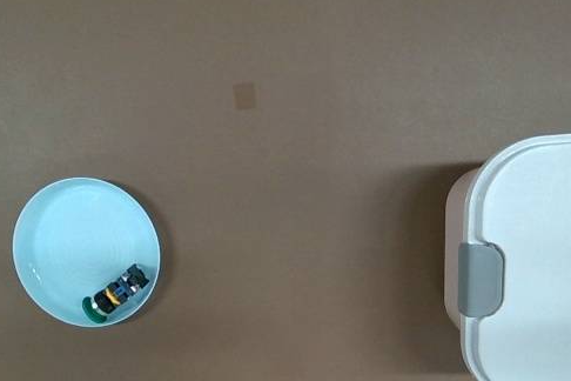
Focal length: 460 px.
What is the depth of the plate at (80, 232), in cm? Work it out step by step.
Physical size ≈ 18.3 cm
Edge pixels: (86, 178), (86, 326)
Size in the image = 326 − 178 = 148 px
Depth = focal length × physical size / size in the image = 460 × 18.3 / 148 = 56.9 cm
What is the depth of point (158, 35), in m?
0.520
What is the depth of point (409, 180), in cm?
52.7
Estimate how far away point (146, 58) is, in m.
0.525
